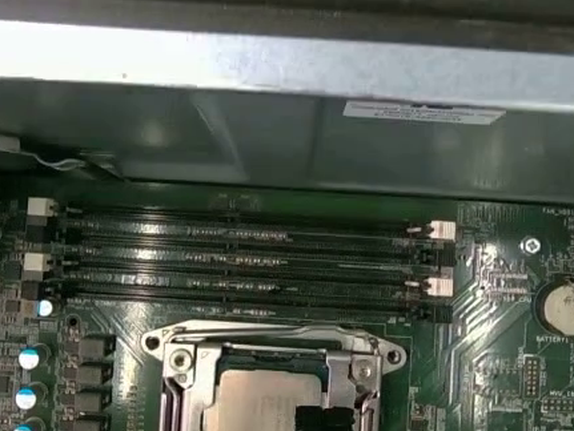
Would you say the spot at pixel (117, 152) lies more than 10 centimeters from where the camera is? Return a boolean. True
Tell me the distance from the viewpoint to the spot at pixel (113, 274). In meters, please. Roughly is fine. ~0.21 meters
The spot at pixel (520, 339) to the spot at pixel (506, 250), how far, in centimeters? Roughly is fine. ~4 centimeters
